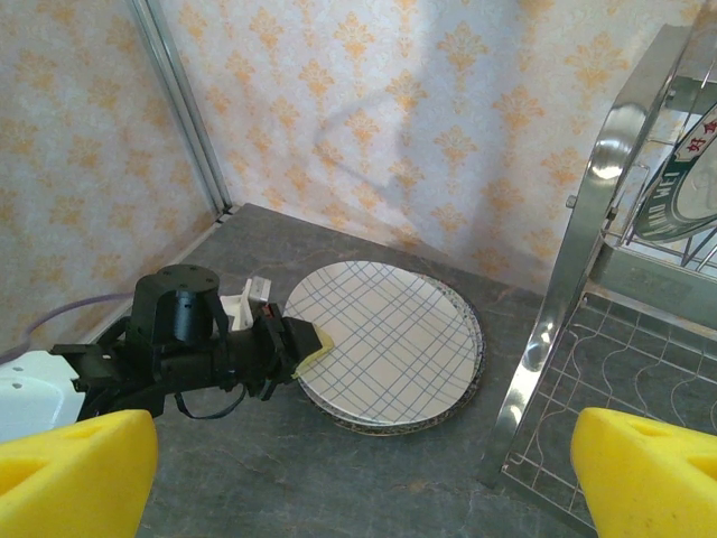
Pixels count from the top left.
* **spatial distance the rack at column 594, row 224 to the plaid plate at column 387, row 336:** 37.8 cm
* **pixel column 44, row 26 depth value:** 57.1 cm
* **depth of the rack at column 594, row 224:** 27.2 cm
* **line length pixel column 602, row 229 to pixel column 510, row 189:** 35.0 cm
